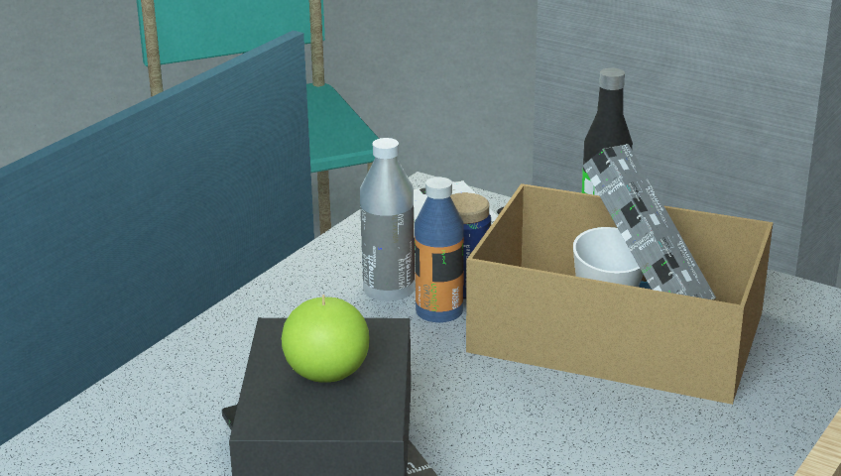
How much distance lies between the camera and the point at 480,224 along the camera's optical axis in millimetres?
1657

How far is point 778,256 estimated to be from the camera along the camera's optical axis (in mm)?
2873

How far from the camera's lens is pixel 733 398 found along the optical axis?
4.918 ft

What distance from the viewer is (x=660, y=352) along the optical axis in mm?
1506

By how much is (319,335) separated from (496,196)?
2.251 ft

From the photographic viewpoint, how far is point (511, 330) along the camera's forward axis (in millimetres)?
1563

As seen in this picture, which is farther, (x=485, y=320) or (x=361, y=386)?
(x=485, y=320)

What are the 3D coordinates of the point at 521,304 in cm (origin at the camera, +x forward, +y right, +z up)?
(154.3, 11.0, -7.3)

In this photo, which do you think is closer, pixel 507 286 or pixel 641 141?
pixel 507 286

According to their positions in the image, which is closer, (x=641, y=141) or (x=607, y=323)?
(x=607, y=323)

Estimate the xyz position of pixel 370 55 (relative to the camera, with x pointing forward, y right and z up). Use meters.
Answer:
(4.769, -0.169, 0.617)

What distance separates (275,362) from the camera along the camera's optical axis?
137.9 centimetres

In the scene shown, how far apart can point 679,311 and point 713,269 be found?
202 millimetres

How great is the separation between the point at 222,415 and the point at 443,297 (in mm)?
313

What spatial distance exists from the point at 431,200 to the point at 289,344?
13.51 inches

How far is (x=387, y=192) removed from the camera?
1635mm

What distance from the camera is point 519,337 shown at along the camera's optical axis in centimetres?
156.3
